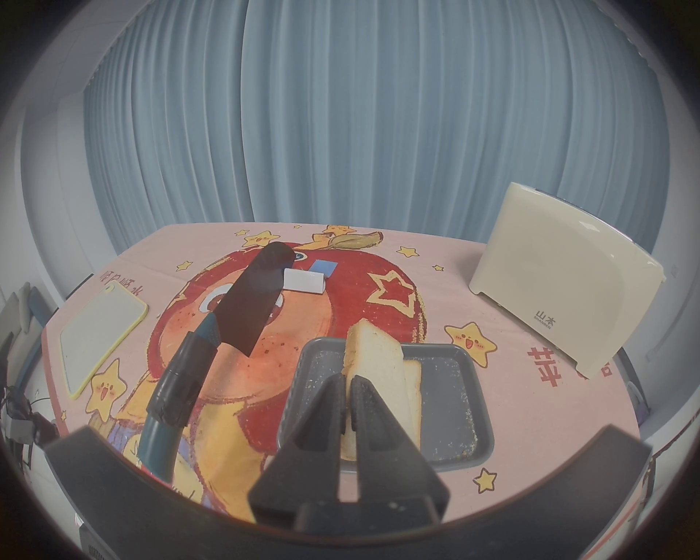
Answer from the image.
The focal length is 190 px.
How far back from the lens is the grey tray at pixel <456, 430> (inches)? About 4.3 in
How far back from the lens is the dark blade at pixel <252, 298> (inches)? About 7.0 in
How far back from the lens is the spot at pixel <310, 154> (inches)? About 31.6 in
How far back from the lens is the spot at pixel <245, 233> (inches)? About 16.4 in
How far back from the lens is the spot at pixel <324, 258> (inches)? About 12.6 in
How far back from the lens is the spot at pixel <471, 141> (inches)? About 24.2 in
